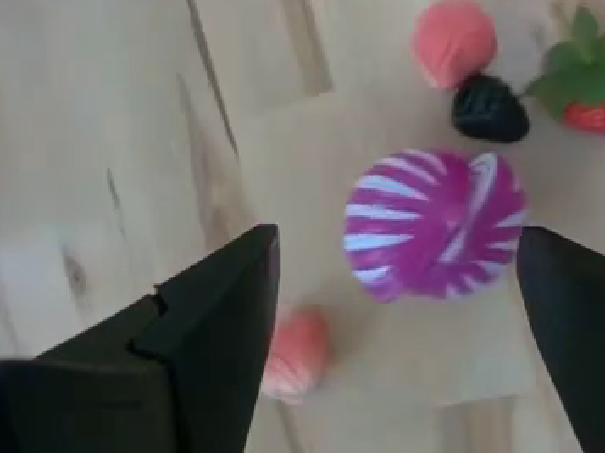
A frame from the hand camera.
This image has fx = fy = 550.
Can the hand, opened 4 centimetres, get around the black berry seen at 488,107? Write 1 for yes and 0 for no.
1
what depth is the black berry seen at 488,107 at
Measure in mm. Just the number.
182
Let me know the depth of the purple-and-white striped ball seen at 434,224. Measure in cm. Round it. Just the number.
16
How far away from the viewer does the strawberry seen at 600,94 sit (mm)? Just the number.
168
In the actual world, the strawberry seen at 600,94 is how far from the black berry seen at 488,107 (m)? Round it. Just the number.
0.03
